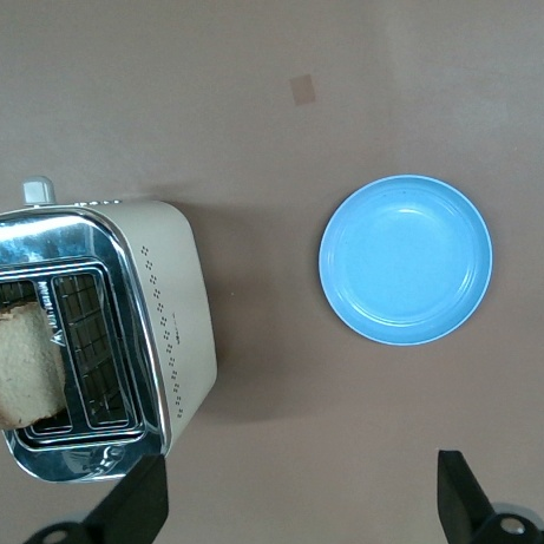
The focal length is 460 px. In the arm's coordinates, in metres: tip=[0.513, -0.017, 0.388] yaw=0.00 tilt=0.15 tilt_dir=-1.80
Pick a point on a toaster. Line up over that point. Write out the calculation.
Toaster: pixel (130, 319)
Where the gripper would land: (336, 264)
Offset right in the image ≈ -0.168 m
Offset up in the image ≈ -0.013 m
Image right, in the arm's axes = (cos(yaw), sin(yaw)) = (cos(0.00), sin(0.00)) = (1.000, 0.000)
Image up, in the arm's axes = (-sin(yaw), cos(yaw)) = (0.000, 1.000)
Move = offset right * image right + offset up * image up = -0.168 * (1.000, 0.000) + (-0.013) * (0.000, 1.000) = (-0.168, -0.013) m
Goal = tip + move = (0.513, -0.017) + (-0.168, -0.013) = (0.345, -0.030) m
Length of the move = sqrt((-0.168)^2 + (-0.013)^2) = 0.169 m
Lined up before the move (within 0.02 m)? 0.169 >= 0.02, so no
